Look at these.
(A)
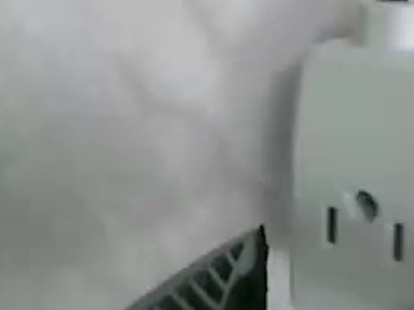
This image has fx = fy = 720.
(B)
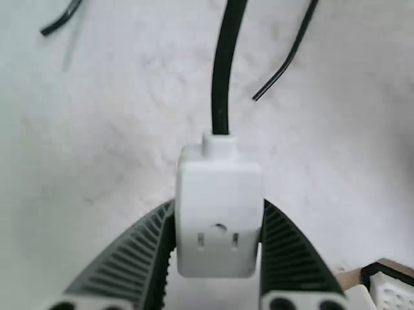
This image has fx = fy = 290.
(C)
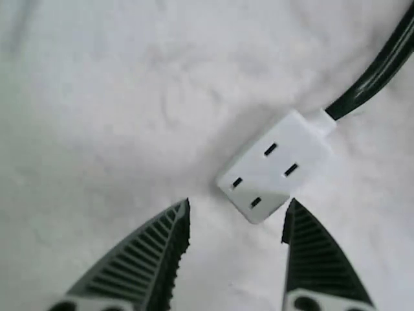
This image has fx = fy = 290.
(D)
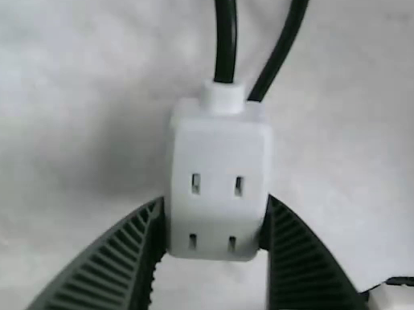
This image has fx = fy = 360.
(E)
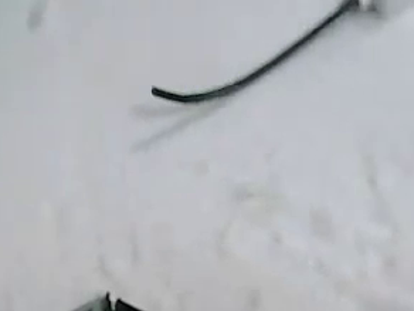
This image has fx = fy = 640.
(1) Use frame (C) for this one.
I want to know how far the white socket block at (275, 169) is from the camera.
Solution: 0.137m.
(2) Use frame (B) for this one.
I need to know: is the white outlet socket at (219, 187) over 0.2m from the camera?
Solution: No.
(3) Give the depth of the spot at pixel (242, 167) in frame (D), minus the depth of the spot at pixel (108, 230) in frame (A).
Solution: -0.028m.
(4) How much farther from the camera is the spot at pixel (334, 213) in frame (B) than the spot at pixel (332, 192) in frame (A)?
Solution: 0.120m.
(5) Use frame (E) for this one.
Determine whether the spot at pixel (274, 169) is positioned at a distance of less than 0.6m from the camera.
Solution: Yes.
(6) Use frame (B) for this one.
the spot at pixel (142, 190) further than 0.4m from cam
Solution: No.
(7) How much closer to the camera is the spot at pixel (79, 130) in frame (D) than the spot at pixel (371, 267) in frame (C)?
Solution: 0.063m.
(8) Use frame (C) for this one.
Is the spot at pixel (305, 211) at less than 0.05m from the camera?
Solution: No.
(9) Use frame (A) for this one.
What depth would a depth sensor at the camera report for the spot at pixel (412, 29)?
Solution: 0.103m.
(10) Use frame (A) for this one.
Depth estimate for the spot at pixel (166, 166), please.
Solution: 0.122m.
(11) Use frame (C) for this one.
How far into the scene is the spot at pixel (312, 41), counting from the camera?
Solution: 0.112m.
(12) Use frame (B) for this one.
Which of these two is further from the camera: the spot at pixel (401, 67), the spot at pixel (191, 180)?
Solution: The spot at pixel (401, 67).
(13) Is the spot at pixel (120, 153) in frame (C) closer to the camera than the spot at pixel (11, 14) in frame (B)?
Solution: Yes.
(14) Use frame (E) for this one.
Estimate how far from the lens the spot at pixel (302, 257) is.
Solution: 0.271m.
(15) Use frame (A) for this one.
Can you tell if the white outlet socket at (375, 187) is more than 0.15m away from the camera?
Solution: No.
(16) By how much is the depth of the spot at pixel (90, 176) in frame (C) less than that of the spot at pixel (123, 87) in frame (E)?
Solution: 0.185m.
